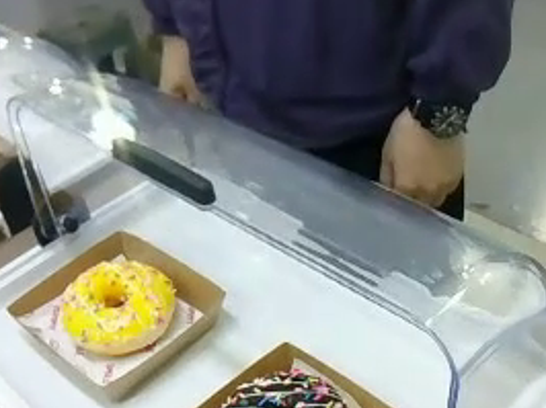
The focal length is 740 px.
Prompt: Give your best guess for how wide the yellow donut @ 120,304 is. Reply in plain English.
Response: I'd estimate 92 mm.

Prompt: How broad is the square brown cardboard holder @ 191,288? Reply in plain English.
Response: roughly 134 mm

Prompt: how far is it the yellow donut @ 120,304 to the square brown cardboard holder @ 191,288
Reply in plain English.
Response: I get 62 mm.

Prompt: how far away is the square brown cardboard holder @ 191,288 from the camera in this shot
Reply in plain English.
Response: It's 610 mm away.

